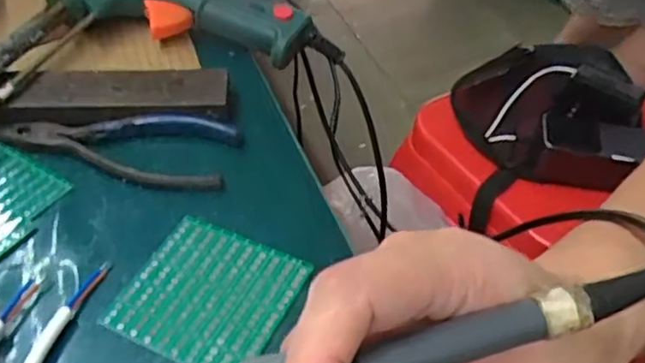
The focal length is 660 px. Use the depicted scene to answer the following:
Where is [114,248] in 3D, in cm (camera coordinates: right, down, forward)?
(-9.8, 3.2, 30.6)

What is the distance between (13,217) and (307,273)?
0.150 meters

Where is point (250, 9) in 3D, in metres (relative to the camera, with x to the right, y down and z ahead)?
(-0.045, -0.106, 0.411)

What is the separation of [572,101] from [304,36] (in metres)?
0.470

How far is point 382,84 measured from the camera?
5.166 ft

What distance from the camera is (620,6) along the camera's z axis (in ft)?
3.076

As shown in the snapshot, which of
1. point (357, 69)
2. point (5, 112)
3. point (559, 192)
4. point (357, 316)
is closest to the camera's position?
point (357, 316)

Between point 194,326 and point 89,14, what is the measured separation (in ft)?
0.721

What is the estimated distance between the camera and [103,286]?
29.2 centimetres

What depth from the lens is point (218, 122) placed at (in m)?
0.356

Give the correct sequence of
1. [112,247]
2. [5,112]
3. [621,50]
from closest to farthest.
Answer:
[112,247] → [5,112] → [621,50]

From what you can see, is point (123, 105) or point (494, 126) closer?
point (123, 105)

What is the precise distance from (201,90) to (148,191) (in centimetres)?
6.7

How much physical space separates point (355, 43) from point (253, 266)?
1.356 metres

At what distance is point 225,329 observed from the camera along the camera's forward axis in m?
0.274

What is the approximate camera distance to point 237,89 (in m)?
0.387

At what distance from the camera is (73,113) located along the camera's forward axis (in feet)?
1.171

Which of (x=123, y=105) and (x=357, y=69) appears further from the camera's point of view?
(x=357, y=69)

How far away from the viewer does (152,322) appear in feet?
0.909

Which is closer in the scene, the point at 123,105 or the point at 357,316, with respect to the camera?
the point at 357,316

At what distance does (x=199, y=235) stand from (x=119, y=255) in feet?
0.124

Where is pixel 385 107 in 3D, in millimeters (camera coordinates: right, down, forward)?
(151, -176, 1594)

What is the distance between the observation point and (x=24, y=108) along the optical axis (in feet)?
1.165
